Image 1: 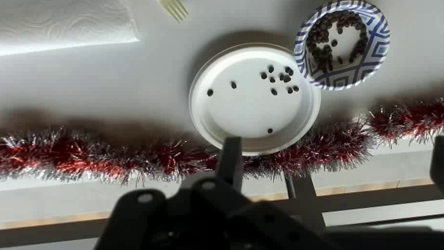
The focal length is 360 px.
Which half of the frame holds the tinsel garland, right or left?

left

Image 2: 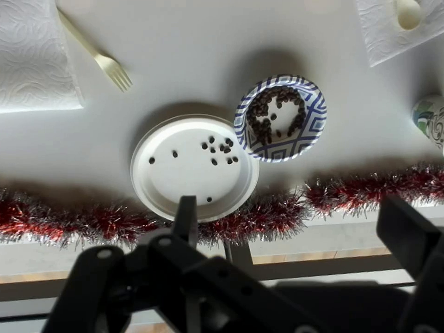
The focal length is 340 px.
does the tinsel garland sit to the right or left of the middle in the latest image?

right

